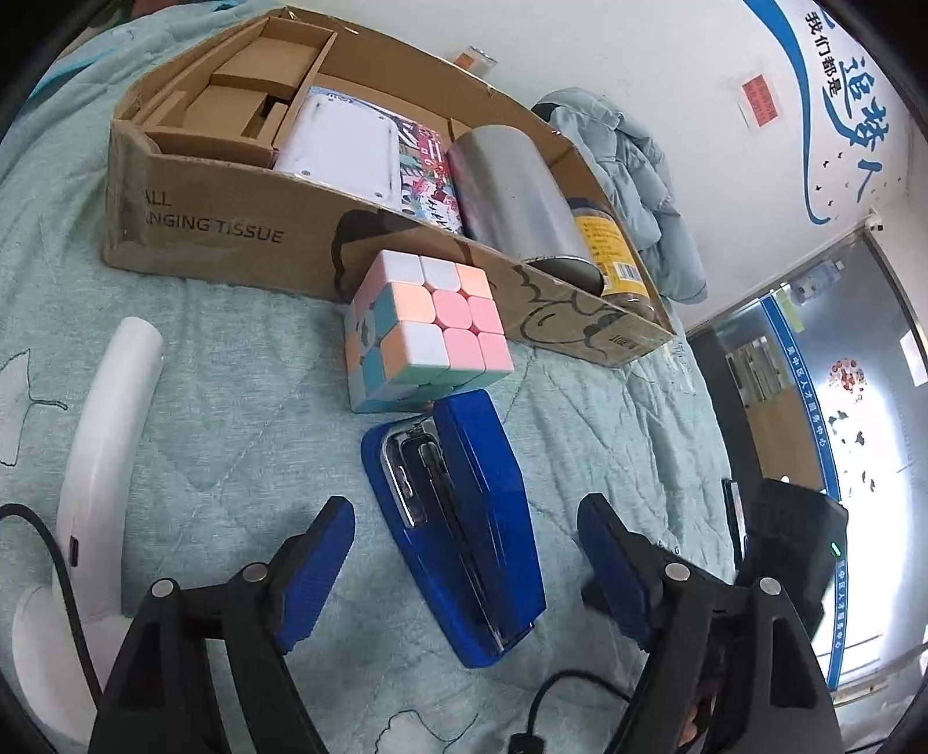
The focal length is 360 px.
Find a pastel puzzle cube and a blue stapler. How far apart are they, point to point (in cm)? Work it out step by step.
Pastel puzzle cube: at (423, 328), depth ≈ 15.6 cm
Blue stapler: at (427, 498), depth ≈ 17.3 cm
Offset in the image plane ≈ 8.0 cm
Depth offset = 17.3 − 15.6 = 1.7 cm
Distance = √(offset in the image plane² + depth offset²) = √(8.0² + 1.7²) = 8.2 cm
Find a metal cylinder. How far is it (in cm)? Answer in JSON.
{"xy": [514, 207], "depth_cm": 22.3}
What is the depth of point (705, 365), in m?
2.46
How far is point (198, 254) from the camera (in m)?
0.13
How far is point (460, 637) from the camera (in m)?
0.16
